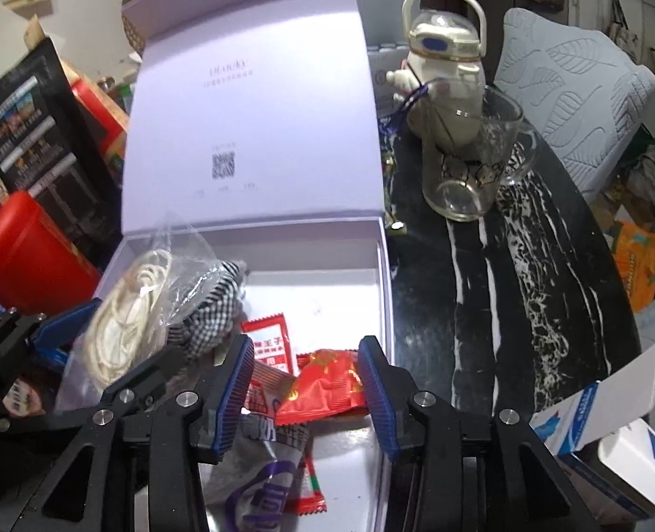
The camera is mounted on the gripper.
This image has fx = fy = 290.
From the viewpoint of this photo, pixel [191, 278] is 0.16 m away.
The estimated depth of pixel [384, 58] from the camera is 0.32 m.
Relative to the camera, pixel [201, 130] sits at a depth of 0.20 m.
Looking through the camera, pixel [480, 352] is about 0.18 m away.
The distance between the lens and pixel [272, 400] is 0.13 m.
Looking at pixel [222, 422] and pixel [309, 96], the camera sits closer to pixel [222, 422].
